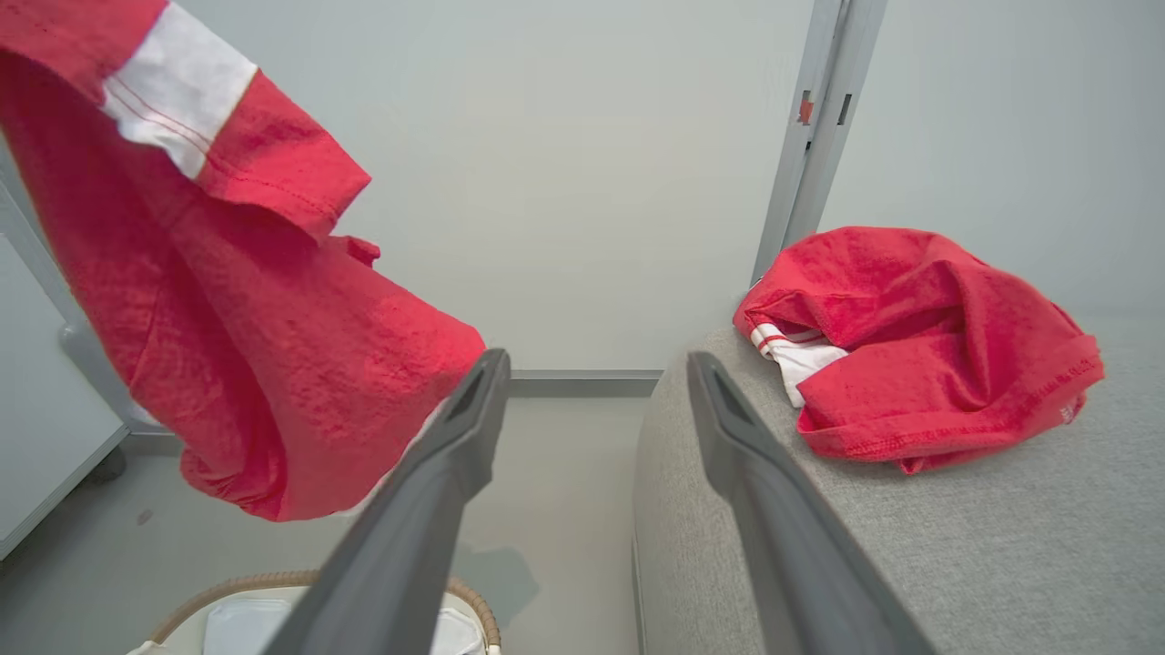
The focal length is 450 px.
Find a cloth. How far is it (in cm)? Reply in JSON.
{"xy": [968, 369], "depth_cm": 24.1}
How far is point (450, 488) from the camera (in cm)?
7.5
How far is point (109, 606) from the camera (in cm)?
50.3
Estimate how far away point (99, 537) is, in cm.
57.6
